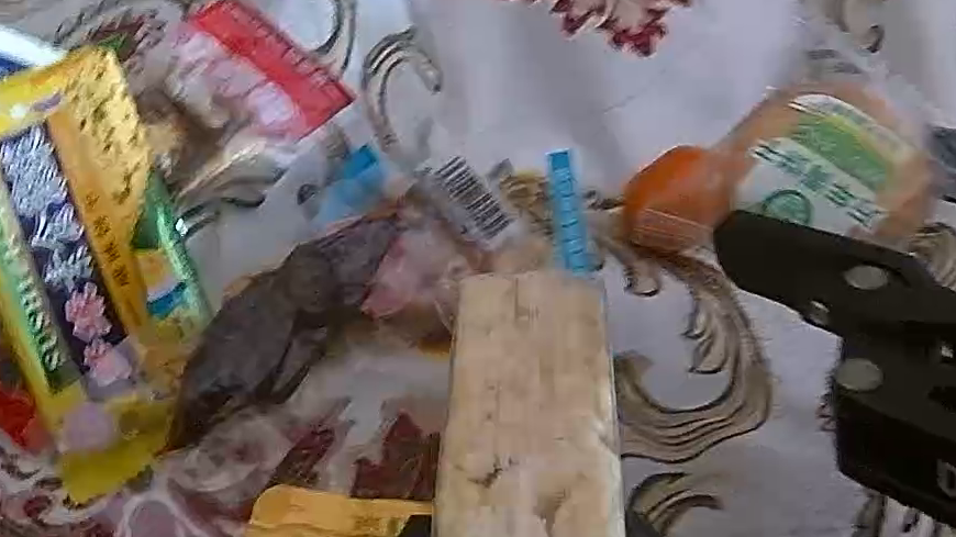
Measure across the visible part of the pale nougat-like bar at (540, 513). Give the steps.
Actual span ≈ 3.2 cm
Endpoints: (435, 513), (622, 513)
Span in pixels = 622 − 435 = 187 px
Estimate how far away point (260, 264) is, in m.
0.230
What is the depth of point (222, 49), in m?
0.225
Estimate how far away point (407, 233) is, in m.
0.227
